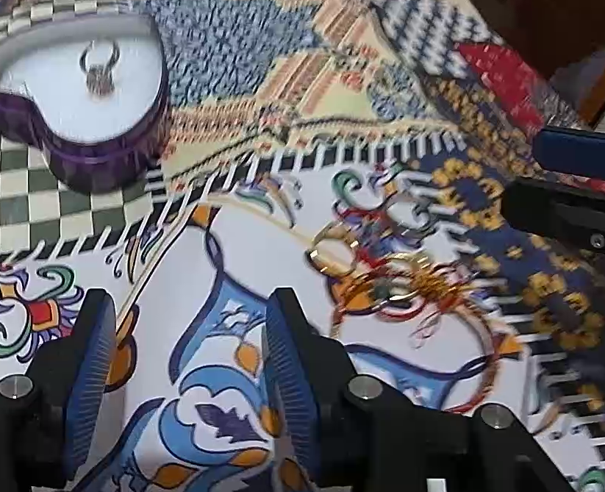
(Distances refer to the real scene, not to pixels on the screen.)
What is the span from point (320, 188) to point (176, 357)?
90 millimetres

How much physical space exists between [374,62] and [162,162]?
137 millimetres

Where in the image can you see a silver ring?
(101, 72)

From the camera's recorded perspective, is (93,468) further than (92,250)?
No

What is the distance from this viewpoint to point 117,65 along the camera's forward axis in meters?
0.200

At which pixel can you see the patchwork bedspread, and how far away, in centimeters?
(264,82), 22.1 centimeters

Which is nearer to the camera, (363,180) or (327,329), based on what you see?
(327,329)

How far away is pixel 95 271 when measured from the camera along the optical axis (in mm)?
166

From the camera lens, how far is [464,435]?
0.078 meters

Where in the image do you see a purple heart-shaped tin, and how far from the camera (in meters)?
(81, 112), 0.180 meters

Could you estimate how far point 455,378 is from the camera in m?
0.144

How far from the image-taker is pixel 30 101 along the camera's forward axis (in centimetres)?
16.5

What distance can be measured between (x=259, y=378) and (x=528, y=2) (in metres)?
2.210

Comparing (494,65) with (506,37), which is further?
(506,37)

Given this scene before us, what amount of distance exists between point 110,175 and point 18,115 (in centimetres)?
5.6

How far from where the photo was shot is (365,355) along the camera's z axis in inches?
5.70

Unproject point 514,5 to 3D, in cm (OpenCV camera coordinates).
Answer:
(108.9, -106.3, 177.2)

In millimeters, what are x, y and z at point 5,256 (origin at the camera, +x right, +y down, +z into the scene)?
(-124, 8, 161)

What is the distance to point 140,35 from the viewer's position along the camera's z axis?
0.208 meters

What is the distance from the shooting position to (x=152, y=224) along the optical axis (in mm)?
176
